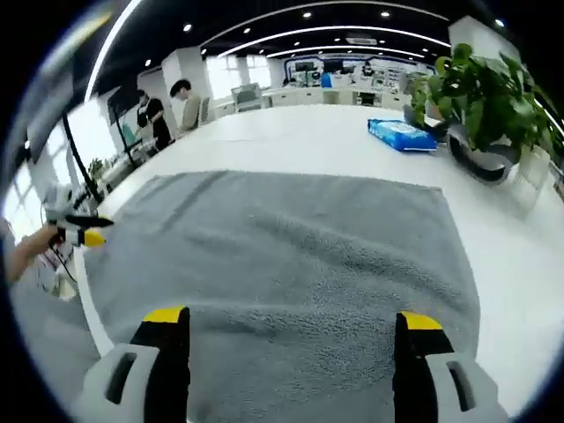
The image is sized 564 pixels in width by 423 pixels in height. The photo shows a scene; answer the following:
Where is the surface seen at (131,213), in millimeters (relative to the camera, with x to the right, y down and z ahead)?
(-371, -27, 319)

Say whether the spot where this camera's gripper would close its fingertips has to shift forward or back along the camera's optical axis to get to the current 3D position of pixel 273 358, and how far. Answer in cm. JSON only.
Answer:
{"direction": "back", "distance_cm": 1.9}

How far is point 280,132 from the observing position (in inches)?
19.14

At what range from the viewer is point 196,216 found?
25.2 cm

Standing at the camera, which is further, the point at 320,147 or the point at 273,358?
the point at 320,147

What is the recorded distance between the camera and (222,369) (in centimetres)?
10.4

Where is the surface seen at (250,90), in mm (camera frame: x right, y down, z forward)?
(-575, -1974, 2154)

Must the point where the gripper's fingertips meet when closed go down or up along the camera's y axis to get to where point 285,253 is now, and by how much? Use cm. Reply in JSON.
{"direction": "up", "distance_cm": 2.8}

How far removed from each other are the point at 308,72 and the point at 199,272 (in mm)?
5893

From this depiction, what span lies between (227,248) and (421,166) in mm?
344

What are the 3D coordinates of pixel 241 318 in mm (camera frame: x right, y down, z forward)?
(-40, 76, 133)

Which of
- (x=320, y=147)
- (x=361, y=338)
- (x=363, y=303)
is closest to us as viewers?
(x=361, y=338)

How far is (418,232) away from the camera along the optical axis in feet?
0.551

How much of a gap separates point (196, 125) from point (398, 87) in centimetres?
307.2

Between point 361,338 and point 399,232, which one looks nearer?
point 361,338

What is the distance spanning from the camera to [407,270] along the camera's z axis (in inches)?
5.52

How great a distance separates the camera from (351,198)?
224mm

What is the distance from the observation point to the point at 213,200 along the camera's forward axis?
275 mm

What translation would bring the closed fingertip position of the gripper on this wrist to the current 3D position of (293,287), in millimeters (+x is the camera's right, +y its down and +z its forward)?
(-8, -2, 24)

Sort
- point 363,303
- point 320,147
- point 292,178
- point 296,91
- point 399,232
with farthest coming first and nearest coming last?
point 296,91 > point 320,147 > point 292,178 > point 399,232 > point 363,303

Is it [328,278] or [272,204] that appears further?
[272,204]

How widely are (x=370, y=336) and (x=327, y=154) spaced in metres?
0.308

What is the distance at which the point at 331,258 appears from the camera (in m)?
0.167

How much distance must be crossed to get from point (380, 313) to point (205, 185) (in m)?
0.335

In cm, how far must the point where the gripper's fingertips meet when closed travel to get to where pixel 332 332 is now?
3.2

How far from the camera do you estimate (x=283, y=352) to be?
0.364ft

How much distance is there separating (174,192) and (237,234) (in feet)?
0.760
